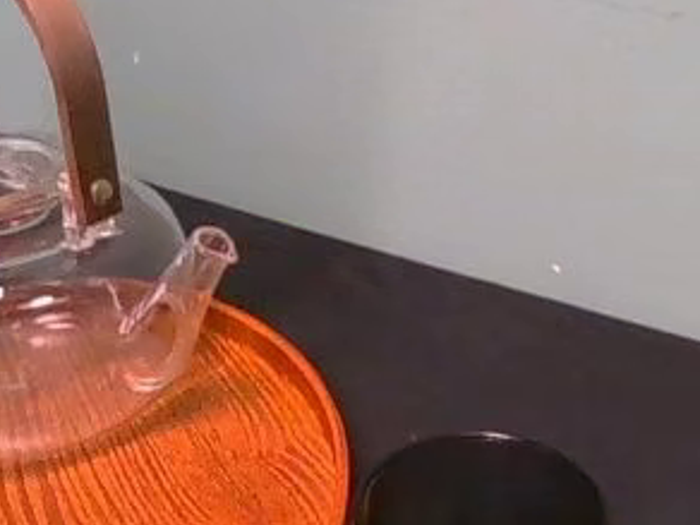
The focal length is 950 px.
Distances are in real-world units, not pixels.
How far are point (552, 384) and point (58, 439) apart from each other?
0.196 meters

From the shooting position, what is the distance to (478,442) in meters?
0.266

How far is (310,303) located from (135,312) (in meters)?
0.145

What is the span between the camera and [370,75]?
0.507 meters

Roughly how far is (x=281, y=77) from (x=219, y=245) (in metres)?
0.233

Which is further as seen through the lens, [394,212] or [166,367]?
[394,212]

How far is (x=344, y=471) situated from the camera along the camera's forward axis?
1.105 ft

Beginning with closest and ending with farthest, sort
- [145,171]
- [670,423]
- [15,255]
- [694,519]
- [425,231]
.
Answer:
[694,519] < [15,255] < [670,423] < [425,231] < [145,171]

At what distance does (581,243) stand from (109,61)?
13.38 inches

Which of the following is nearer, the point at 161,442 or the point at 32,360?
the point at 32,360

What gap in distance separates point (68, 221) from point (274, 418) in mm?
107

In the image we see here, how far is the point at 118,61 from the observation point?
0.632 m

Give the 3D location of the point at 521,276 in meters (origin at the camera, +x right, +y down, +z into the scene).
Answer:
(0.089, 0.008, 0.487)

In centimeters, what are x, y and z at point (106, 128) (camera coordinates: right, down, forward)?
(-8.0, -4.4, 33.4)

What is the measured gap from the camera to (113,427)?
35.3 cm

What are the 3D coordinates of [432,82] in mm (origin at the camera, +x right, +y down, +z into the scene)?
(43, -90, 484)

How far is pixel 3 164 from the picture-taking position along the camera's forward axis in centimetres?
36.0

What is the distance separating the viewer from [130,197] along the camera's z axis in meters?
0.378

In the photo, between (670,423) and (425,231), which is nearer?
(670,423)

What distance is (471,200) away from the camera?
1.613ft

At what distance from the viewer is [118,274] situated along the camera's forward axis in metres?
0.347

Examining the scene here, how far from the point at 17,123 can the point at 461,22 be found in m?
0.393

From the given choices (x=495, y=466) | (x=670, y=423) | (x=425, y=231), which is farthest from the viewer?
(x=425, y=231)
